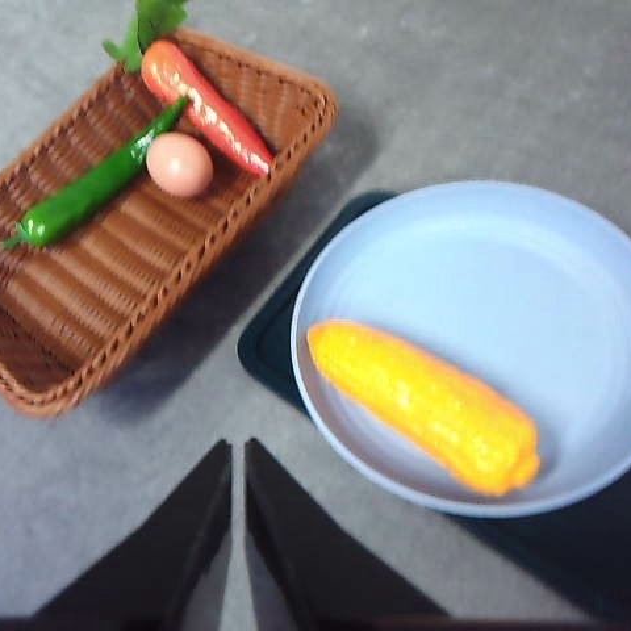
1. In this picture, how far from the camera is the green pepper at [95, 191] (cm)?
~45.0 cm.
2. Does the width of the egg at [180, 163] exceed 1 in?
Yes.
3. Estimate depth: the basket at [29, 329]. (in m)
~0.436 m.
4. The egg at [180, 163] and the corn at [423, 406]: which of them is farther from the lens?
The egg.
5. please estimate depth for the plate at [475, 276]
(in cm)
~37.2 cm.
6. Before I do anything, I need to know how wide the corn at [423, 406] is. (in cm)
~4.5 cm.
